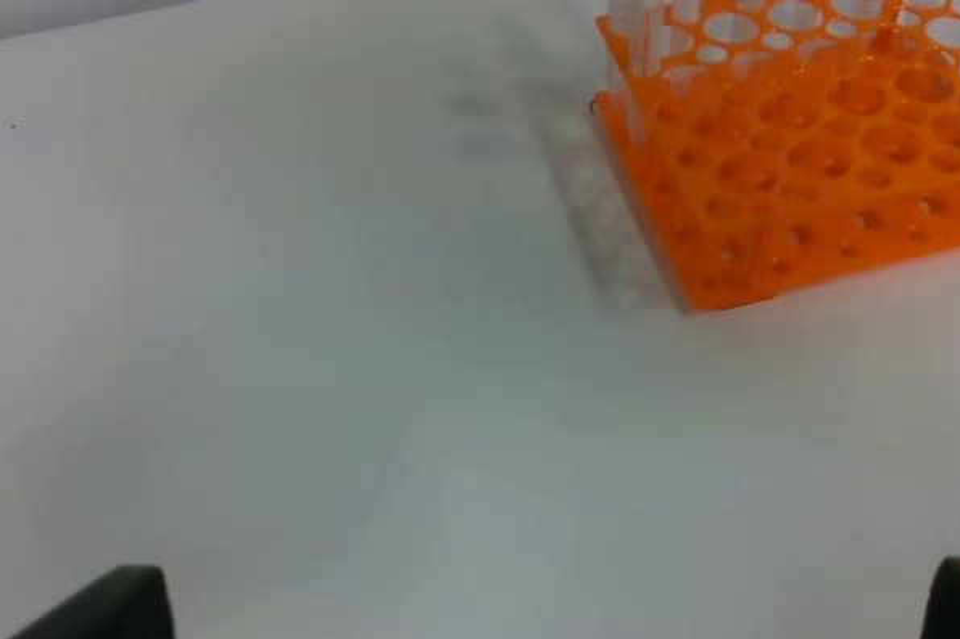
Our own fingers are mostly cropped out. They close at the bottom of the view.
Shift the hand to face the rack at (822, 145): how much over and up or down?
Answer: You point straight at the rack at (822, 145) after moving 12.6 centimeters to the right and 0.8 centimeters up.
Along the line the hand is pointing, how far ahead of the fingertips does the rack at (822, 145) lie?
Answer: Along where the gripper points, the separation between its tips and the rack at (822, 145) is 32.9 centimeters.
